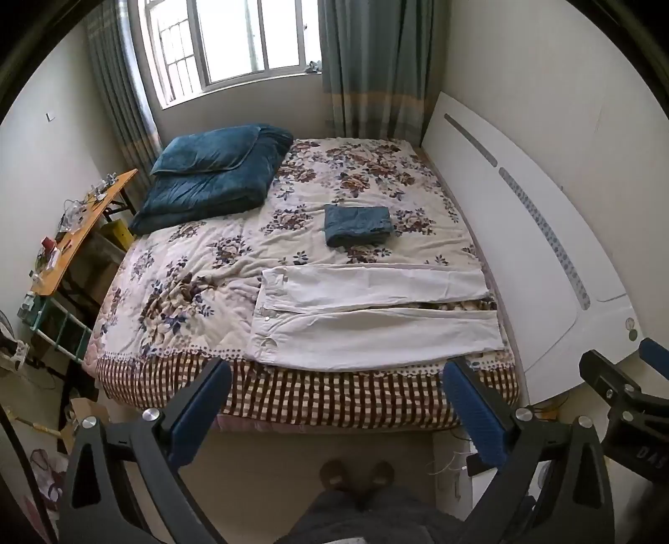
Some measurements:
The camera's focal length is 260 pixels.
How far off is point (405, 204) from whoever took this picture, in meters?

I'd estimate 1.206 m.

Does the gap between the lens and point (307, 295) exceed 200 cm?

no

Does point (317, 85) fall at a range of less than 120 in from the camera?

yes

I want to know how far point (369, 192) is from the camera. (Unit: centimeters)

Roughly 126.2 cm.

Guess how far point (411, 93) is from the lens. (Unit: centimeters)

Roughly 142.8 cm from the viewpoint.

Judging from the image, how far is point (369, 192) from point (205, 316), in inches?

38.2 in or so.

